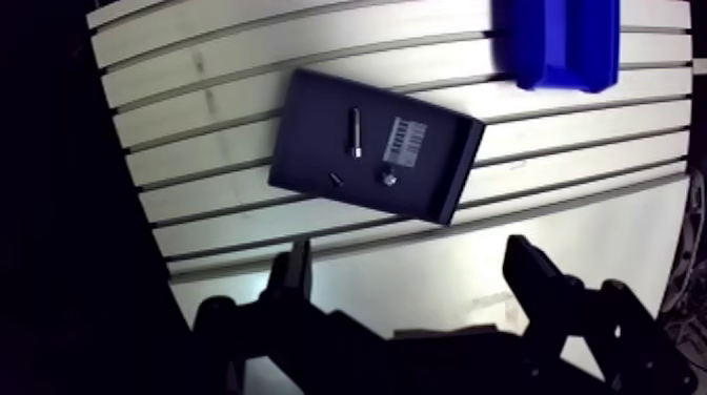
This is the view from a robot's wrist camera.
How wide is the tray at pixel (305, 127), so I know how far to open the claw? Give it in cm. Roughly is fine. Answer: 13 cm, roughly.
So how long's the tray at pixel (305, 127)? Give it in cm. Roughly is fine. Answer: It comes to about 21 cm.
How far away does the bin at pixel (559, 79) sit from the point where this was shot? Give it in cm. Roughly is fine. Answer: Roughly 39 cm from the viewpoint.
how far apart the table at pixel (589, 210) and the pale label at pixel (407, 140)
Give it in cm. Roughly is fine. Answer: Best guess: 28 cm.
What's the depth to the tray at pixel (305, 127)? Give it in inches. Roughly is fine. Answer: Its depth is about 17 in.
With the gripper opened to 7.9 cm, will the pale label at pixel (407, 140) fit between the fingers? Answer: yes
